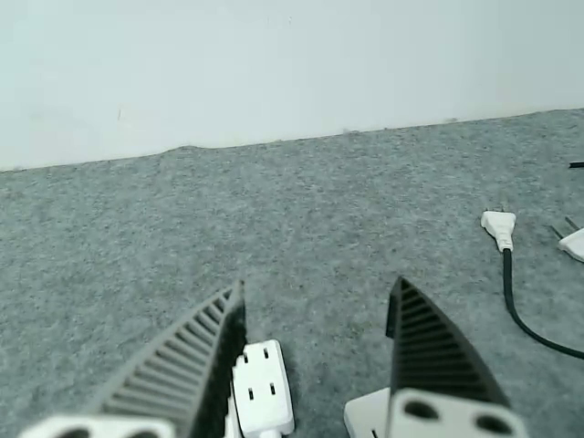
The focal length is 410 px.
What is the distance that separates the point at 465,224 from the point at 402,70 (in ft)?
0.638

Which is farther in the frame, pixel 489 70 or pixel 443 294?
pixel 489 70

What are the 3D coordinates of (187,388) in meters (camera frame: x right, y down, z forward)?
(-0.021, 0.034, 0.083)

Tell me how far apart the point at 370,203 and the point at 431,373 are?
28.1 centimetres

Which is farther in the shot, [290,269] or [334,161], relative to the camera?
[334,161]

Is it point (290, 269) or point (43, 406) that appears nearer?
point (43, 406)

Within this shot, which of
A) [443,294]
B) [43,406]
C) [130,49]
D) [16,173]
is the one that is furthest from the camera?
[16,173]

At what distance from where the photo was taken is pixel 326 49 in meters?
0.415

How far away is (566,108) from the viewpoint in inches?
19.03

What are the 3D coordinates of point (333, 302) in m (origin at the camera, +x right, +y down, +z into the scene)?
(0.030, 0.056, 0.281)

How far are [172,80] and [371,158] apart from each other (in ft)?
0.708

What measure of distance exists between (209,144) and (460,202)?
26.8 cm

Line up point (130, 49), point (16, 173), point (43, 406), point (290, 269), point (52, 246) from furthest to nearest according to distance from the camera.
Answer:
point (16, 173)
point (130, 49)
point (52, 246)
point (290, 269)
point (43, 406)

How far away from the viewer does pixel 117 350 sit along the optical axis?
0.870ft

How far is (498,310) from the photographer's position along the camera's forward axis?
0.266 metres

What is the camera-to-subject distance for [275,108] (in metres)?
0.446

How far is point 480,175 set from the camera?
1.271 ft

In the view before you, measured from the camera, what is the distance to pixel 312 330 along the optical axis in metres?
0.265

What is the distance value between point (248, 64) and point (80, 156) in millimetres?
205

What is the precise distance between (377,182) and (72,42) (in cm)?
30.7

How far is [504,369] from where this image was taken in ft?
0.772

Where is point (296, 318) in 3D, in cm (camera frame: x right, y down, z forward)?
(0.4, 6.5, 27.4)

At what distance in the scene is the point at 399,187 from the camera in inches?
14.98
